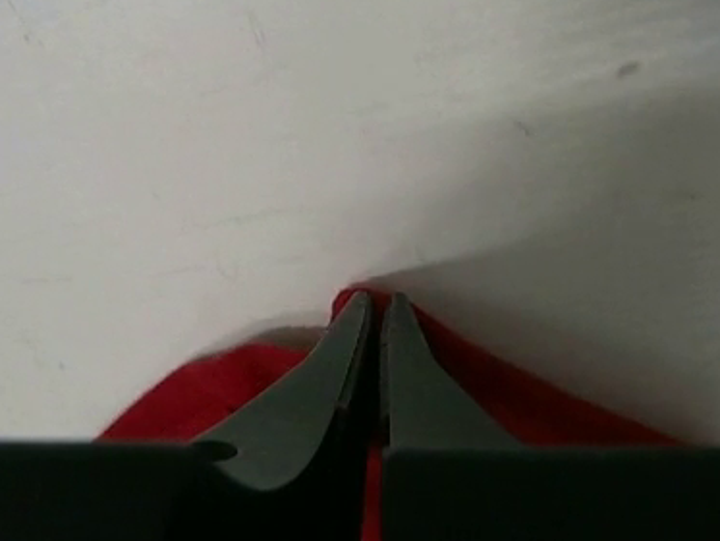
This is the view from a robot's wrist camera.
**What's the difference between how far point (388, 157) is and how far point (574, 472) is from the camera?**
around 9.4 cm

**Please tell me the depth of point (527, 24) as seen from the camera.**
around 10.6 cm

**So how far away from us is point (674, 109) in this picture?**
around 10.4 cm

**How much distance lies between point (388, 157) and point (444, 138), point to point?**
around 1.1 cm

